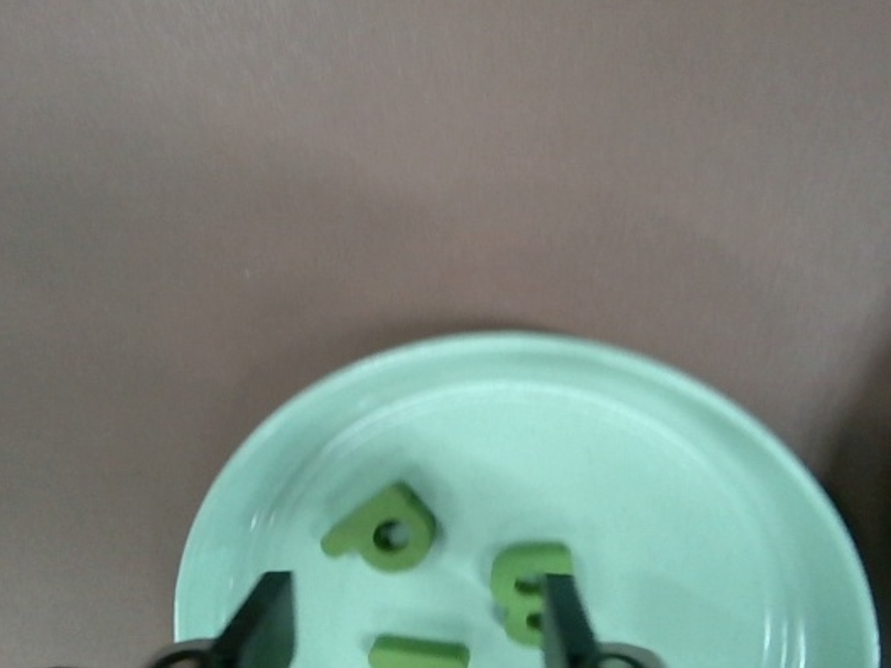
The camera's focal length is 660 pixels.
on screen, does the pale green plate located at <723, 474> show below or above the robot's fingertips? Above.
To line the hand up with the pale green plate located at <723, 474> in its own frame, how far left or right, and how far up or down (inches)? Right 3.3in, up 1.4in.
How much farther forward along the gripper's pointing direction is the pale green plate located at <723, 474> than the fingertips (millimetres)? 20mm.
